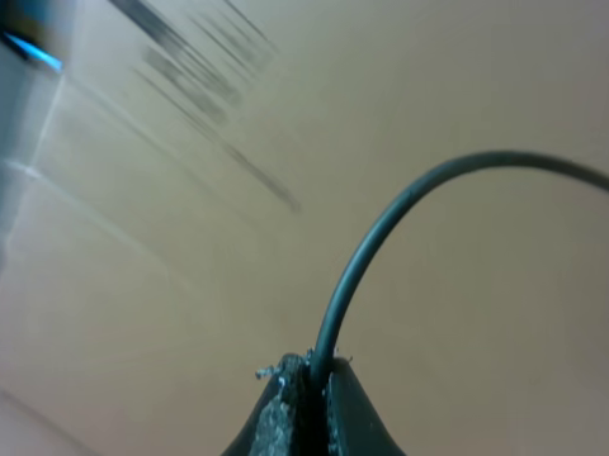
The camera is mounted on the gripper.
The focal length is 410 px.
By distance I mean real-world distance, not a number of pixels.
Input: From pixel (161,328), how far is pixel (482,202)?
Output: 43.1 cm
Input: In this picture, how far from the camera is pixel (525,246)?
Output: 33.1 cm
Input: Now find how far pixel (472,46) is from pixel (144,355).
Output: 56.8 cm
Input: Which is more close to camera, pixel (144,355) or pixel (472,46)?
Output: Pixel (472,46)
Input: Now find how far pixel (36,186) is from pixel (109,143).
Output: 13.5 cm
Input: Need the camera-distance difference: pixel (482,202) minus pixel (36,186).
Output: -14.6 cm
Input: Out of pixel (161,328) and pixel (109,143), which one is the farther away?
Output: Pixel (161,328)
